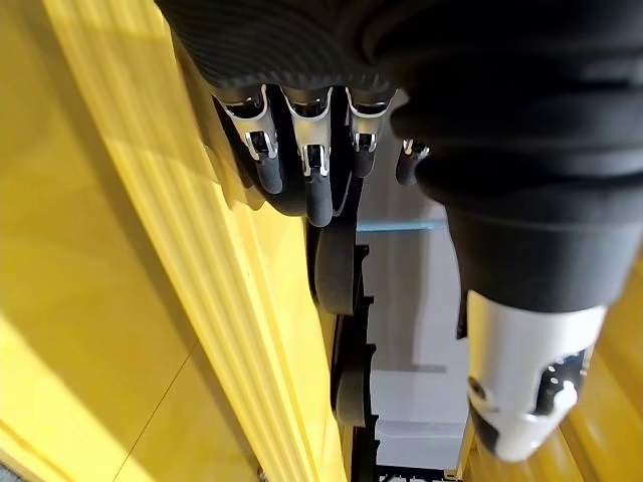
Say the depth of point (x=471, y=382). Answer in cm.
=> 8.1 centimetres
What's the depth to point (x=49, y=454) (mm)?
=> 363 millimetres
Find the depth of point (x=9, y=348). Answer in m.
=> 0.318 metres
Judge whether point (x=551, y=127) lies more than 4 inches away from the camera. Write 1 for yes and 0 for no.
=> 0
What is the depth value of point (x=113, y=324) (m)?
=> 0.459 metres
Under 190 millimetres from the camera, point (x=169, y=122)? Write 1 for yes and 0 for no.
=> 1
